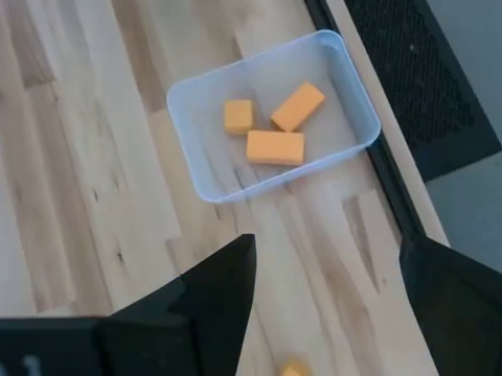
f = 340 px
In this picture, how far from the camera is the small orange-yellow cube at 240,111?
36.6 cm
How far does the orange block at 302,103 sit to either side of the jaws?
left by 0.2 cm
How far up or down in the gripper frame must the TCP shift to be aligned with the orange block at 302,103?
up by 1.2 cm
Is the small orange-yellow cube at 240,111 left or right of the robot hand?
left
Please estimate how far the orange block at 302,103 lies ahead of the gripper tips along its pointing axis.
29.4 cm
